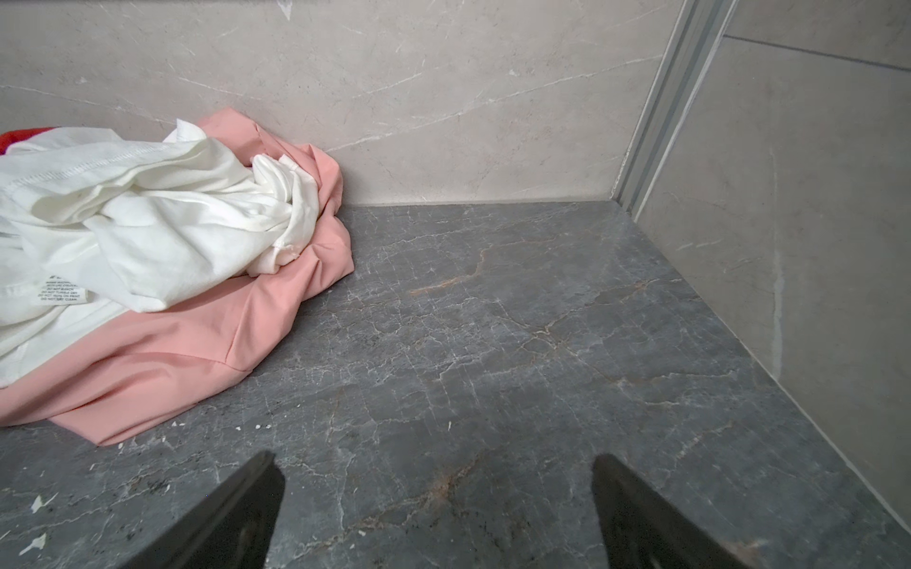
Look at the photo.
**Question:** Scanning this image left to right, as in English, would you reach the salmon-pink garment at [153, 362] after or before the centre?
**Answer:** Before.

**Question:** Scanning sideways across the image, starting from which edge, right or left, would the white garment at [144, 220] turn up sooner?
**Answer:** Left.

**Question:** Does the salmon-pink garment at [153, 362] come after or before the image centre in a right-to-left scan?
**Answer:** After.

